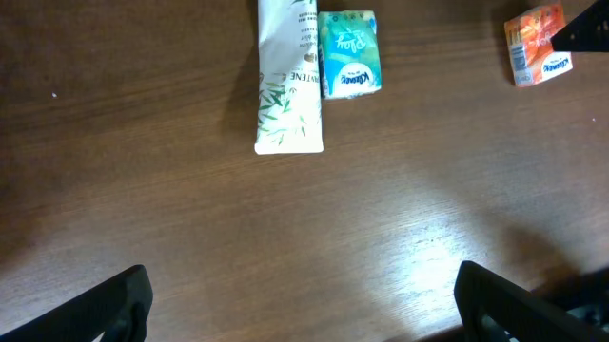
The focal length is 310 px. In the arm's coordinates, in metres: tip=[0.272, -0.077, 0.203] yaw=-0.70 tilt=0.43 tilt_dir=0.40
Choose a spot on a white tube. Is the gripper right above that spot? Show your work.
White tube: at (290, 95)
Where the gripper would land: (260, 189)
Error right in the image ≈ 0.022 m
Error up in the image ≈ 0.085 m
Image right, in the arm's axes = (cos(yaw), sin(yaw)) = (cos(-0.70), sin(-0.70)) = (0.765, -0.644)
Image up, in the arm's axes = (-sin(yaw), cos(yaw)) = (0.644, 0.765)
Move = error right × image right + error up × image up = 0.022 × (0.765, -0.644) + 0.085 × (0.644, 0.765) = (0.072, 0.051) m
New position = tip + move = (0.272, -0.077) + (0.072, 0.051) = (0.344, -0.026) m
Length of the move = √(0.072² + 0.051²) = 0.088 m
Lined up (within 0.02 m)? 0.088 ≥ 0.02, so no
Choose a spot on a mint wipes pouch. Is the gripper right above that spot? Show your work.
Mint wipes pouch: at (352, 79)
Where the gripper would land: (260, 189)
Error right in the image ≈ 0.082 m
Error up in the image ≈ 0.104 m
Image right, in the arm's axes = (cos(yaw), sin(yaw)) = (cos(-0.70), sin(-0.70)) = (0.765, -0.644)
Image up, in the arm's axes = (-sin(yaw), cos(yaw)) = (0.644, 0.765)
Move = error right × image right + error up × image up = 0.082 × (0.765, -0.644) + 0.104 × (0.644, 0.765) = (0.130, 0.027) m
New position = tip + move = (0.272, -0.077) + (0.130, 0.027) = (0.402, -0.050) m
Length of the move = √(0.130² + 0.027²) = 0.133 m
Lined up (within 0.02 m)? 0.133 ≥ 0.02, so no
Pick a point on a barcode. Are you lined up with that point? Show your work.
Barcode: at (519, 56)
Where the gripper would land: (260, 189)
Error right in the image ≈ 0.281 m
Error up in the image ≈ 0.146 m
Image right, in the arm's axes = (cos(yaw), sin(yaw)) = (cos(-0.70), sin(-0.70)) = (0.765, -0.644)
Image up, in the arm's axes = (-sin(yaw), cos(yaw)) = (0.644, 0.765)
Move = error right × image right + error up × image up = 0.281 × (0.765, -0.644) + 0.146 × (0.644, 0.765) = (0.309, -0.069) m
New position = tip + move = (0.272, -0.077) + (0.309, -0.069) = (0.581, -0.146) m
Length of the move = √(0.309² + (-0.069)²) = 0.317 m
Lined up (within 0.02 m)? 0.317 ≥ 0.02, so no
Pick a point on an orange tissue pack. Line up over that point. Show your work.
Orange tissue pack: at (540, 63)
Where the gripper would land: (260, 189)
Error right in the image ≈ 0.297 m
Error up in the image ≈ 0.136 m
Image right, in the arm's axes = (cos(yaw), sin(yaw)) = (cos(-0.70), sin(-0.70)) = (0.765, -0.644)
Image up, in the arm's axes = (-sin(yaw), cos(yaw)) = (0.644, 0.765)
Move = error right × image right + error up × image up = 0.297 × (0.765, -0.644) + 0.136 × (0.644, 0.765) = (0.315, -0.087) m
New position = tip + move = (0.272, -0.077) + (0.315, -0.087) = (0.587, -0.164) m
Length of the move = √(0.315² + (-0.087)²) = 0.327 m
Lined up before moving (within 0.02 m)? 0.327 ≥ 0.02, so no
